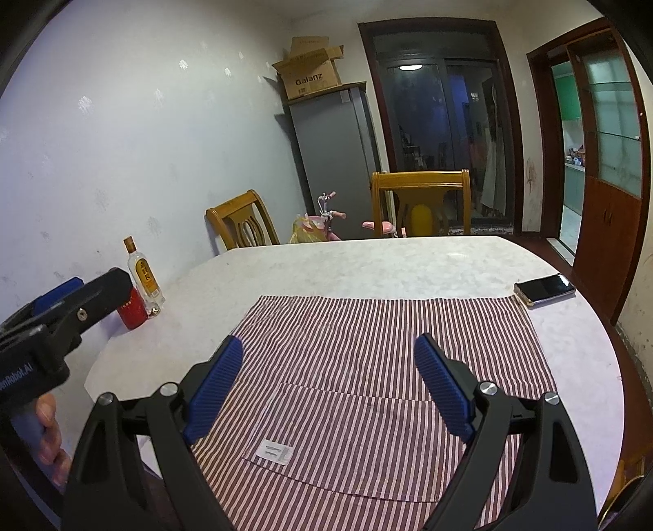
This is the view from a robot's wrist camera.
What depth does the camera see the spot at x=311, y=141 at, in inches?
Approximately 69.1 inches.
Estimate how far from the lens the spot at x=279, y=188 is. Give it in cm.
Close to 169.8 centimetres.
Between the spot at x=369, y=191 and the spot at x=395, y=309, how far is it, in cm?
Around 152.4 centimetres.
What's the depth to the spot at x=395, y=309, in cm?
I'd say 48.3 centimetres.
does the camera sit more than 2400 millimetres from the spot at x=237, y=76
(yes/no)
no
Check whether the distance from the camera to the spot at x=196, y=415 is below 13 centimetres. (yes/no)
yes
